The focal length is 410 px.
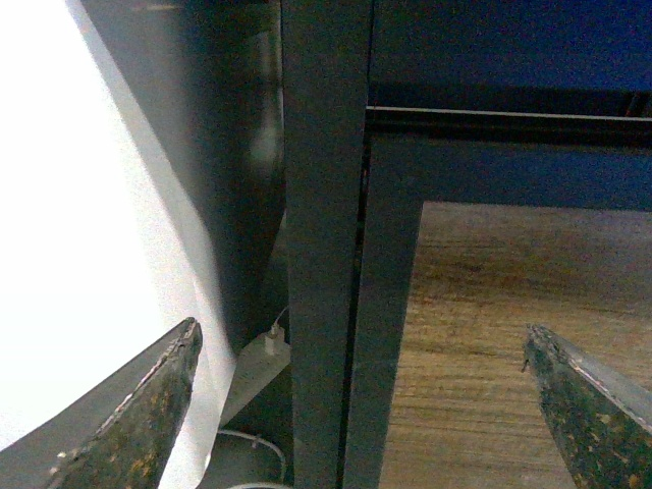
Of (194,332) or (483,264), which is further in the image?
(483,264)

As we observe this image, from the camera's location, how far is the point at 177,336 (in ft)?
0.287

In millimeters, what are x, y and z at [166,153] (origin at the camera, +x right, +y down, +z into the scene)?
(-99, -60, 252)

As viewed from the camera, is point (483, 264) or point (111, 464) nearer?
point (111, 464)

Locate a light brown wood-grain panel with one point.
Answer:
(510,336)

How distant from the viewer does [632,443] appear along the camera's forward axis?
0.226ft

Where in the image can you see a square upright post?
[321,256]

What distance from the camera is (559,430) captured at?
0.282 feet

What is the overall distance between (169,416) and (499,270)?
0.200 m

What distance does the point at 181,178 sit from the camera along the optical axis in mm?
274

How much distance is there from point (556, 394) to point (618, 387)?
14mm

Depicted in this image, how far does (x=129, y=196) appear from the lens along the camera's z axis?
22.1 cm

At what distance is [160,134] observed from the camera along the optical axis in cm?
24.2

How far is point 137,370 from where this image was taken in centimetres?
7.7

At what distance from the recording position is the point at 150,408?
0.076 metres

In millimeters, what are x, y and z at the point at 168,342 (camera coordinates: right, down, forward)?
(-33, 20, 85)

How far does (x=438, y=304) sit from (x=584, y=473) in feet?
0.563

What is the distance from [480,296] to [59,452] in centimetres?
22.8

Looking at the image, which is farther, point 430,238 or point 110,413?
point 430,238
